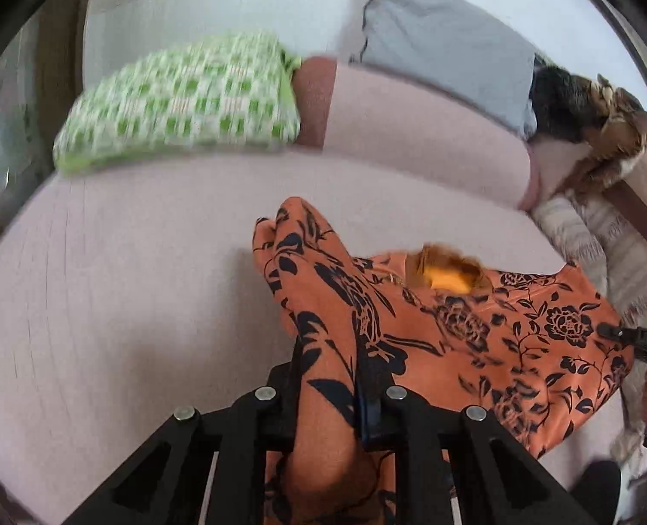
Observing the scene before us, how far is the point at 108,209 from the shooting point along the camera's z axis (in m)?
0.319

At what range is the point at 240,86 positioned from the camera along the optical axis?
394mm

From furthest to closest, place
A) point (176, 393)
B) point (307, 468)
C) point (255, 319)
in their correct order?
point (255, 319) > point (176, 393) > point (307, 468)

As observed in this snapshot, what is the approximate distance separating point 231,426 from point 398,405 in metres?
0.048

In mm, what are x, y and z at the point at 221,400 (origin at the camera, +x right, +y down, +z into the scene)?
(-91, 122, 199)

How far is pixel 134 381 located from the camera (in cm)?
18.7

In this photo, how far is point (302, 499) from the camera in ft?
0.179

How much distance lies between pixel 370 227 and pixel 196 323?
288 mm

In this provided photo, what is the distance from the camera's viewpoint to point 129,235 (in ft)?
0.967

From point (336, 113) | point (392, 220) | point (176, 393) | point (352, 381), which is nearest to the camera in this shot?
point (352, 381)

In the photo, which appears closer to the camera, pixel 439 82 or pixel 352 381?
pixel 352 381

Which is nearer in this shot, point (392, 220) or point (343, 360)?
point (343, 360)

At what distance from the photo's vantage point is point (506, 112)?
564mm

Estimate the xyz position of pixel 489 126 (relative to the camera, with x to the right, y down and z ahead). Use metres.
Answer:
(0.466, -0.392, 0.565)

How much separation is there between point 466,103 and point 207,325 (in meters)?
0.816

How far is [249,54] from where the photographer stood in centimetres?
41.2

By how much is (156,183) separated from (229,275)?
0.830 ft

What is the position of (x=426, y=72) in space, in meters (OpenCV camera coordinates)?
(0.278, -0.522, 0.539)

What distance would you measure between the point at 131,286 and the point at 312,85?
21.93 inches

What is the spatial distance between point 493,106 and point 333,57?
1.601ft

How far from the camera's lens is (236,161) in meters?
0.465

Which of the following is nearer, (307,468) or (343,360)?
(307,468)

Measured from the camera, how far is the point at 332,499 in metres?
0.055
